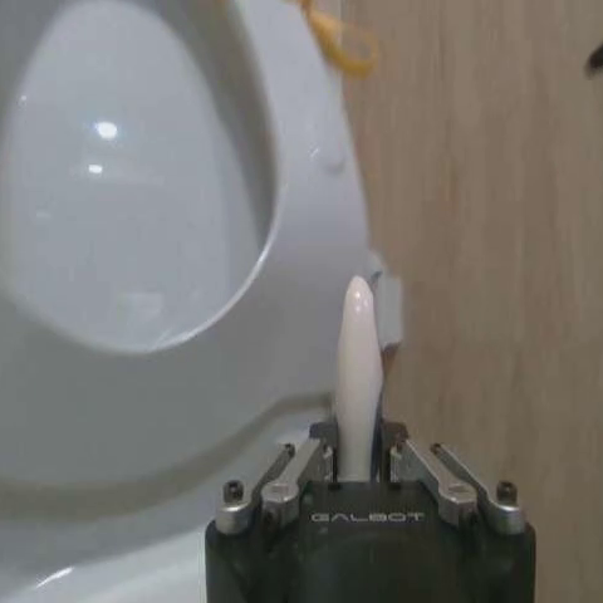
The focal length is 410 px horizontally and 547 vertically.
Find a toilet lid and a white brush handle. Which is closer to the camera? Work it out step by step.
Toilet lid: at (88, 369), depth ≈ 22.8 cm
White brush handle: at (358, 386), depth ≈ 18.8 cm
Depths: 18.8 < 22.8
Answer: white brush handle
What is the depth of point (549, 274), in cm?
56.1
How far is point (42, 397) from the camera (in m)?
0.216
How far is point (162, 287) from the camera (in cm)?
32.6
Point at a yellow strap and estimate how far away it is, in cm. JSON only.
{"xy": [331, 47], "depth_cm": 40.5}
